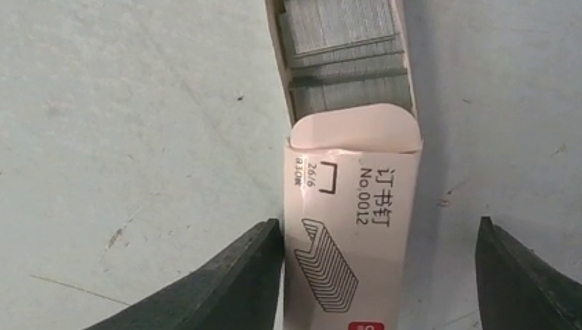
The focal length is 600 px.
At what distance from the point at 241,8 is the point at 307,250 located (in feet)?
0.187

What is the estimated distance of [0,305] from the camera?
0.178m

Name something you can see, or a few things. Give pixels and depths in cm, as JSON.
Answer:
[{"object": "staples", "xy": [337, 14], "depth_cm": 12.6}, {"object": "whitish sleeve", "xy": [344, 261], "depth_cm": 13.2}, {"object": "small cardboard staple box", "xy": [344, 179], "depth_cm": 12.6}]

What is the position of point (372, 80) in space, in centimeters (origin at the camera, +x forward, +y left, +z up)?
(13.0, -1.8, 1.9)

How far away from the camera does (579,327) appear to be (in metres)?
0.077

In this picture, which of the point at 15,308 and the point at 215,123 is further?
the point at 15,308

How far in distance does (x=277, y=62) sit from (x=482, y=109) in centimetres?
5.0

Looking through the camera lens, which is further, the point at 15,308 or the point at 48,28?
the point at 15,308

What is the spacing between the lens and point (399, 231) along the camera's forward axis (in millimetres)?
128

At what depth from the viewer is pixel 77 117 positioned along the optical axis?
15.4cm

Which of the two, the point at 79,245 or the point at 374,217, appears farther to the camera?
the point at 79,245

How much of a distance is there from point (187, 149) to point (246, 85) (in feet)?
0.074

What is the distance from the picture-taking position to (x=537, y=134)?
13.7cm

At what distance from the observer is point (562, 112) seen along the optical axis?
0.440 feet

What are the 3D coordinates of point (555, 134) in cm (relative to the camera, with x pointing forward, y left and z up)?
(13.6, -6.4, 0.8)

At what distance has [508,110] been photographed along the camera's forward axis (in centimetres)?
13.6

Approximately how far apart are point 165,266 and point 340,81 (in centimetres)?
7.2

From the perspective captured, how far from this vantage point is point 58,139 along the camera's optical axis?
15.7 centimetres
